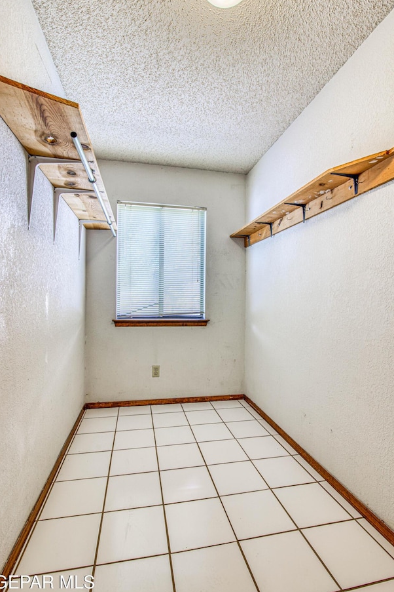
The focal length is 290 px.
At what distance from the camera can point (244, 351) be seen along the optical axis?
11.0ft

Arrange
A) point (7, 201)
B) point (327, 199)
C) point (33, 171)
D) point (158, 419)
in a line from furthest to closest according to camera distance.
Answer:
point (158, 419), point (327, 199), point (33, 171), point (7, 201)

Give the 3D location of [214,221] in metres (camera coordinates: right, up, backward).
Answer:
(0.21, 0.85, -3.34)

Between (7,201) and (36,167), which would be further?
(36,167)

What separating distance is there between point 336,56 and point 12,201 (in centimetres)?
198

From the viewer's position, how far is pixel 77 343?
2682 mm

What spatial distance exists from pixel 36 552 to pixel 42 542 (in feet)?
0.19

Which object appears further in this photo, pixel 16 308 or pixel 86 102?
pixel 86 102

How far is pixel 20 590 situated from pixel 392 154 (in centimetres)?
245

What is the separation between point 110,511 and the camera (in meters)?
1.57

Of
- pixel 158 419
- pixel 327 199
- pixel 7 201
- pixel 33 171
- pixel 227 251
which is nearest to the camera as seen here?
pixel 7 201

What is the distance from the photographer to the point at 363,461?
5.11 feet

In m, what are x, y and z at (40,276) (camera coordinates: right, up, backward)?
(-0.88, 0.11, -1.64)

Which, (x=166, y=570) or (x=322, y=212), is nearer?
(x=166, y=570)

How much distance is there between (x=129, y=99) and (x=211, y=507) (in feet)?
8.98

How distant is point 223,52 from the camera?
173 cm

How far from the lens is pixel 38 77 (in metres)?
1.56

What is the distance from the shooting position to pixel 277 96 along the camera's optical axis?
2.08 metres

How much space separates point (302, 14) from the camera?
147cm

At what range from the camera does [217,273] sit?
131 inches

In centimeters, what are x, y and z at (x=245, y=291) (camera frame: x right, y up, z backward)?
(57, 5, -338)

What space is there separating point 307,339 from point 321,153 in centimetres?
131

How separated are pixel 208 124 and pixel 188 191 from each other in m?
0.89
